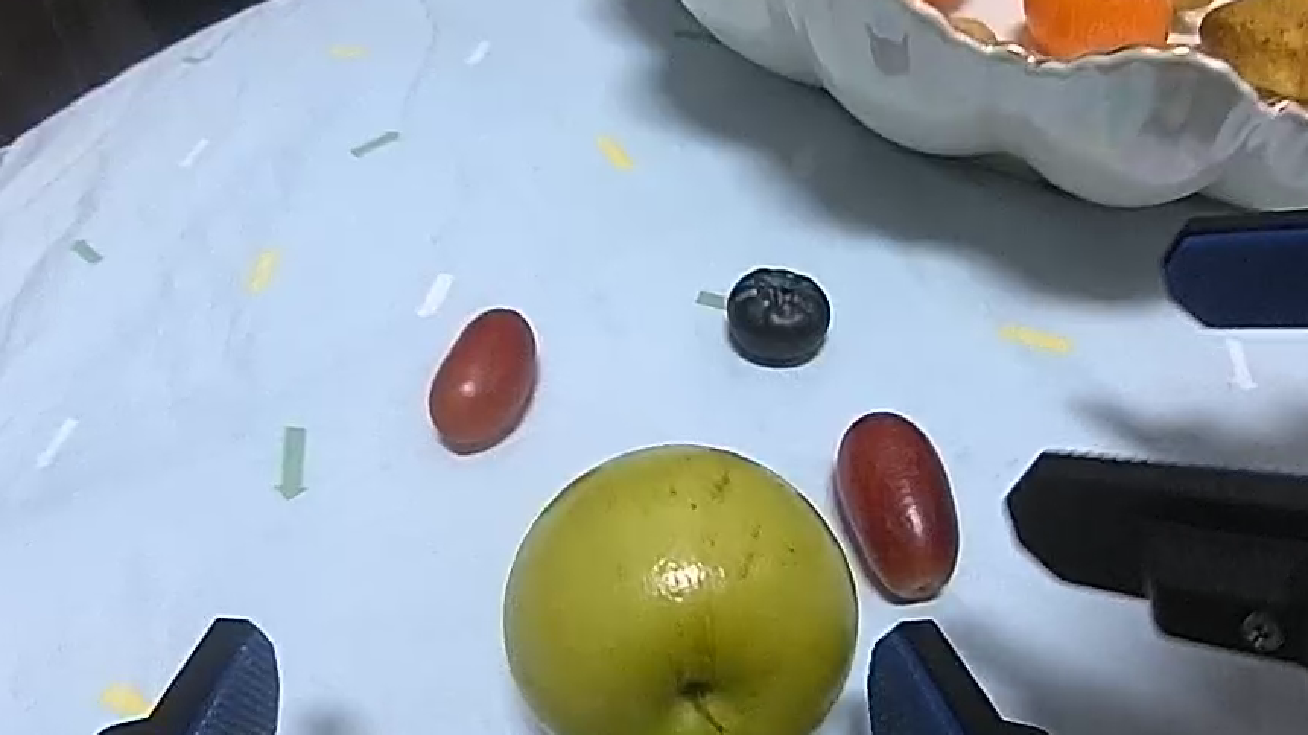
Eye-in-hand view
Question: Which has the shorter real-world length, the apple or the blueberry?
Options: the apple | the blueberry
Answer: the blueberry

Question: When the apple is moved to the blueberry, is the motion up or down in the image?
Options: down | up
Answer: up

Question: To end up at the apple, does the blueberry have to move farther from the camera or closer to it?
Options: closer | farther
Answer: closer

